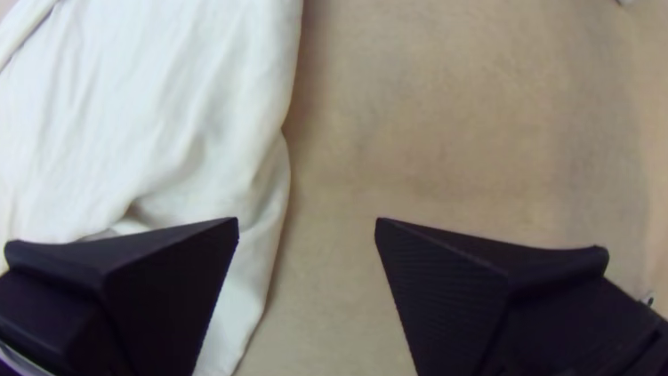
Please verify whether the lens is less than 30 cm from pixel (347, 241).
Yep.
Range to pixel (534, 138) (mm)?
About 135 mm.
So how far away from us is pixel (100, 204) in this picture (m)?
About 0.164 m.
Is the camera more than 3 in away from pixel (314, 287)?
Yep.
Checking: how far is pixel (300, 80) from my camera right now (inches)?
About 5.8 in.
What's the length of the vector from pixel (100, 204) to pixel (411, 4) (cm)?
About 23.1 cm.
